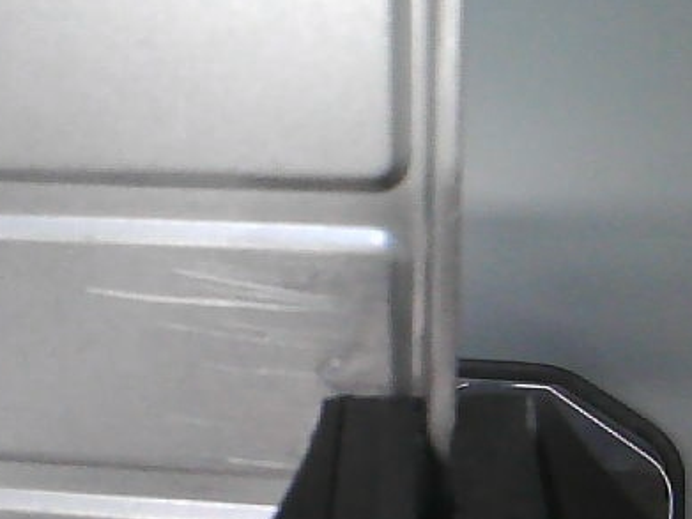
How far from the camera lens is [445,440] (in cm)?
10.6

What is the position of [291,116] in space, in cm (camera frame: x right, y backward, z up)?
(-0.8, -13.2, 2.2)

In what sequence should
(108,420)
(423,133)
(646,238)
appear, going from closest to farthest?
(423,133) < (108,420) < (646,238)

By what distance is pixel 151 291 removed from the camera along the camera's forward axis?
0.478 feet

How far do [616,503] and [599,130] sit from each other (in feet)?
2.691

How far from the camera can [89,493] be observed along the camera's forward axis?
0.161 metres

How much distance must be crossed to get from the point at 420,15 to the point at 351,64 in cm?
1.3

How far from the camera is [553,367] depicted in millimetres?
912

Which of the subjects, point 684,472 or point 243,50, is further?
point 684,472

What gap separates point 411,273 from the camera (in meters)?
0.133

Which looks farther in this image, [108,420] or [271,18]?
[108,420]

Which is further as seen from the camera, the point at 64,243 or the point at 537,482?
the point at 64,243

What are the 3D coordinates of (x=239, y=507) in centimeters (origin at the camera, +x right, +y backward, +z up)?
(-1.8, -15.5, -4.3)

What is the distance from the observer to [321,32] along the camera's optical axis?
12.8 centimetres

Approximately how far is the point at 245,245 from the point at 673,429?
878 millimetres

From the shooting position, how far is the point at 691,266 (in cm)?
82.8

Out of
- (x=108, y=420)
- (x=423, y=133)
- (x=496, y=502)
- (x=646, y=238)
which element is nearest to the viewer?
(x=496, y=502)

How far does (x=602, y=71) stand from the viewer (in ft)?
2.828

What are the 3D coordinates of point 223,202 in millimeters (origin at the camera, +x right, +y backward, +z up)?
(-19, -138, 9)

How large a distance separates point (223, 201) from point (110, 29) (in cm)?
3.1

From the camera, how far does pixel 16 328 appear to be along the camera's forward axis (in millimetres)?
152

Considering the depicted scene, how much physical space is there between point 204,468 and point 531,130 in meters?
0.785

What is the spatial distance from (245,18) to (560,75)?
79.6cm
